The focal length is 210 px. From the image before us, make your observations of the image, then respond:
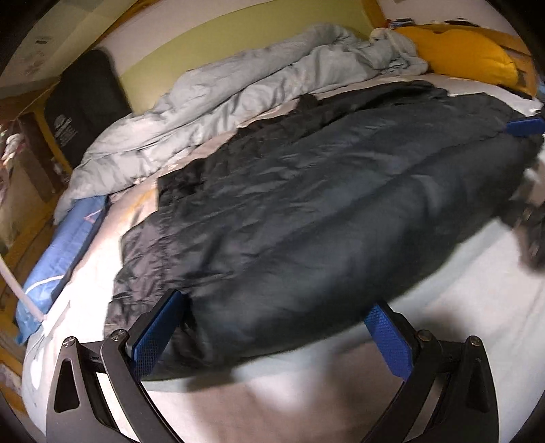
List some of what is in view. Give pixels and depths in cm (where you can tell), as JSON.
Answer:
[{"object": "crumpled light grey duvet", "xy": [238, 92], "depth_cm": 58.0}, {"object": "large dark padded jacket", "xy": [306, 211], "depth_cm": 10.8}, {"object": "yellow pillow", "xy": [466, 51]}, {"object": "blue pillow", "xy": [65, 252]}]

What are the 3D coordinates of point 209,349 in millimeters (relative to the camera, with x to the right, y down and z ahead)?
(-32, 61, 90)

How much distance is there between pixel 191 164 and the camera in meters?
0.320

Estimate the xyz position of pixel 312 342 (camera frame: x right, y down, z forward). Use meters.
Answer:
(0.022, 0.062, 0.103)

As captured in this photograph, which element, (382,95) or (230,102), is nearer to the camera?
(382,95)

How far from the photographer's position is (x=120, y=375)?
0.041 metres

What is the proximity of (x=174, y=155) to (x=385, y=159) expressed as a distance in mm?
675

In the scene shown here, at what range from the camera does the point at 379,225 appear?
0.084 m

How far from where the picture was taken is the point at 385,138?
11.2cm

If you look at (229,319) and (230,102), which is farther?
(230,102)

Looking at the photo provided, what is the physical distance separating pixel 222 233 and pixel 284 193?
0.044m

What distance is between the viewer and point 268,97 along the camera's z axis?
0.567m

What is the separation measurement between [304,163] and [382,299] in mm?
98

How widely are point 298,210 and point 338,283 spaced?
0.045 meters

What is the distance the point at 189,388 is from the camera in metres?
0.098

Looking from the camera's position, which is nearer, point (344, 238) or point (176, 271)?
point (344, 238)

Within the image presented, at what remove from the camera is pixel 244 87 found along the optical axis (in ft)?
1.884

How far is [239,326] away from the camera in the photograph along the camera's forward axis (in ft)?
0.287
